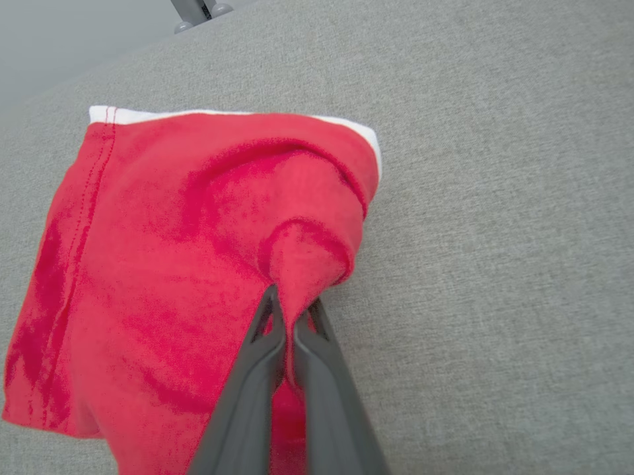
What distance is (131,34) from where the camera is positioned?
54.9 centimetres

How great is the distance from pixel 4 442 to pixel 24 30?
25.79 inches

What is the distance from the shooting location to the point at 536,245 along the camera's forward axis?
0.143m

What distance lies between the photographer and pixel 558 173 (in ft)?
0.516

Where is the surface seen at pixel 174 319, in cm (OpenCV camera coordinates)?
(-6.5, 3.8, 14.0)

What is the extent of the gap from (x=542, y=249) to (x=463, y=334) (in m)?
0.049

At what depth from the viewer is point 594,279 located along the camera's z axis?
0.436ft

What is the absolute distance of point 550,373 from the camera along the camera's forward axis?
123mm

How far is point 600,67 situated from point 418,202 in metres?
0.123

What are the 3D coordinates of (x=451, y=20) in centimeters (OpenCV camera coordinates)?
(8.4, -13.7, 22.1)

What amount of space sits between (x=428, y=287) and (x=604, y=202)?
82mm

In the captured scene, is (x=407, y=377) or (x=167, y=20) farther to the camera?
(x=167, y=20)

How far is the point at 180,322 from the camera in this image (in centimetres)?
13.9

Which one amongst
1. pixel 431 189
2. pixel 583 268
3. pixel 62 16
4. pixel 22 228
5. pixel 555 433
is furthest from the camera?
pixel 62 16

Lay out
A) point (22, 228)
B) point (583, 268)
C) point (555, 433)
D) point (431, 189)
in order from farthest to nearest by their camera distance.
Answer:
1. point (22, 228)
2. point (431, 189)
3. point (583, 268)
4. point (555, 433)

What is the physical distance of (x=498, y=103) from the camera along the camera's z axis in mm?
182

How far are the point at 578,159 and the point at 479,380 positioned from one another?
112 mm

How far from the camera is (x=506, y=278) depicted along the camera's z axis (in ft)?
0.456

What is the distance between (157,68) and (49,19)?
16.65 inches

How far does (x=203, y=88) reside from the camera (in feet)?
0.802

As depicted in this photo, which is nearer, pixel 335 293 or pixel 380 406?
pixel 380 406

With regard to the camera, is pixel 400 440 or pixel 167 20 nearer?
pixel 400 440

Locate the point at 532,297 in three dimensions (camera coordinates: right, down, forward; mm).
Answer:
(85, 24, 134)
